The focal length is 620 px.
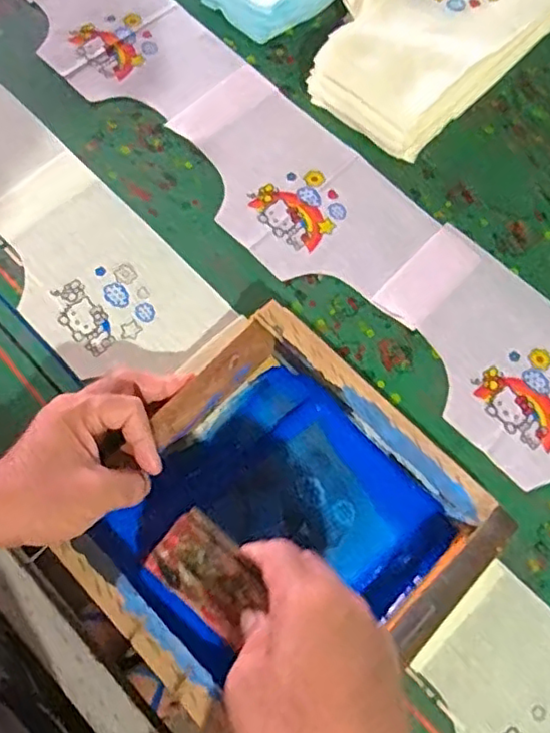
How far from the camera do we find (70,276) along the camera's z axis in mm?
535

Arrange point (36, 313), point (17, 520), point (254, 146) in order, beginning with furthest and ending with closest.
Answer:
point (254, 146) > point (36, 313) > point (17, 520)

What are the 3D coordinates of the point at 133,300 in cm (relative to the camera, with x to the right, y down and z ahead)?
(-12.5, -5.8, 53.8)

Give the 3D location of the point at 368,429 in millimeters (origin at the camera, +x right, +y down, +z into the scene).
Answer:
(70, 47, 488)

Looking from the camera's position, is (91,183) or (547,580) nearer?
(547,580)

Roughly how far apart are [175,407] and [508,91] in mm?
473

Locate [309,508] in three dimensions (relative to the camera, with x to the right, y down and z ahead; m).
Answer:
(0.025, 0.110, 0.500)

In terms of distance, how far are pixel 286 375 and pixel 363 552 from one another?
0.493 feet

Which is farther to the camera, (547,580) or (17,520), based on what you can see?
(547,580)

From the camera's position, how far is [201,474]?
50.3 cm

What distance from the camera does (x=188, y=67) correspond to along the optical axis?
61.1 centimetres

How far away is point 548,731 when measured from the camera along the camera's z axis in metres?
0.474

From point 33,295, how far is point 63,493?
20.6cm

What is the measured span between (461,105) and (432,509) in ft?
1.251

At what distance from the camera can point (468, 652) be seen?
482 millimetres

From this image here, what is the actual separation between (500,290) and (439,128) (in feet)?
0.561

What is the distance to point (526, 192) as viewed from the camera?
24.02 inches

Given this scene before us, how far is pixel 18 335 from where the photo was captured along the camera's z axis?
0.520 m

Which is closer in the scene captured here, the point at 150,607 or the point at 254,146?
the point at 150,607

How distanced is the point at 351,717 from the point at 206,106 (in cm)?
52.7

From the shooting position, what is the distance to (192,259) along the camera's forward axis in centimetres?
56.5

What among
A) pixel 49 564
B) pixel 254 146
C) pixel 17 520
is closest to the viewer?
pixel 17 520

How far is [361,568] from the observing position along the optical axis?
19.37 inches
